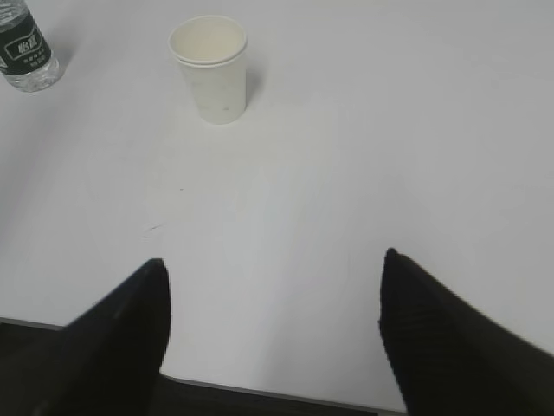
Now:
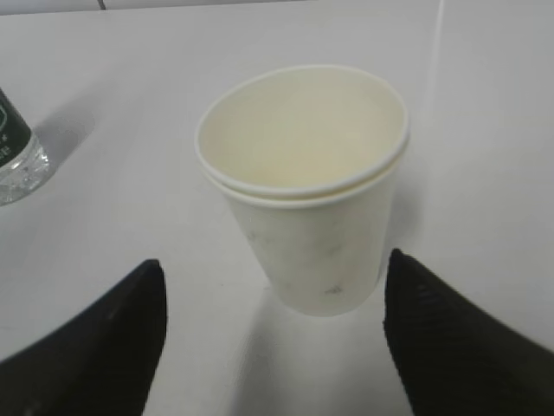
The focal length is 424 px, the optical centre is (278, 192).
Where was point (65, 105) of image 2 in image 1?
[49, 30]
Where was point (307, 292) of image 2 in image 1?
[215, 109]
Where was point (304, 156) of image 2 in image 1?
[210, 55]
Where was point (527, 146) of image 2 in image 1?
[312, 52]
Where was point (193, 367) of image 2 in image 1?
[170, 144]
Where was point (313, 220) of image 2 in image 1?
[215, 73]
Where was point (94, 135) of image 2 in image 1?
[80, 49]
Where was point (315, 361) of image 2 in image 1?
[220, 137]
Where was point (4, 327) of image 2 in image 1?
[72, 141]
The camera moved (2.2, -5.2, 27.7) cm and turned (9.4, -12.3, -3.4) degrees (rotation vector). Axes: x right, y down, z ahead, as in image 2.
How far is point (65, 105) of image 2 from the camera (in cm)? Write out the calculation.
In image 1: (49, 30)
Lens distortion: small
Corrected for the turn = (49, 30) rotated by (-9.4, 12.3, 3.4) degrees = (170, 106)
Parallax in x = 170 - 65 = 105 px
Pixels from centre = 170 - 278 = -108 px
Depth = (focal length × move right - pixels from centre × move ahead) / parallax = (424 × 2.2 - (-108) × 27.7) / 105 = (932.8 - (-2991.6)) / 105 = 3924.4 / 105 = 37.4 cm
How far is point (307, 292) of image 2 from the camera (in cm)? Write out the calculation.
In image 1: (215, 109)
Lens distortion: small
Corrected for the turn = (215, 109) rotated by (-9.4, 12.3, 3.4) degrees = (310, 179)
Parallax in y = 179 - 292 = -113 px
Pixels from centre = 179 - 192 = -13 px
Depth = (focal length × move down - pixels from centre × move ahead) / parallax = (424 × (-5.2) - (-13) × 27.7) / (-113) = (-2204.8 - (-360.1)) / (-113) = -1844.7 / (-113) = 16.3 cm
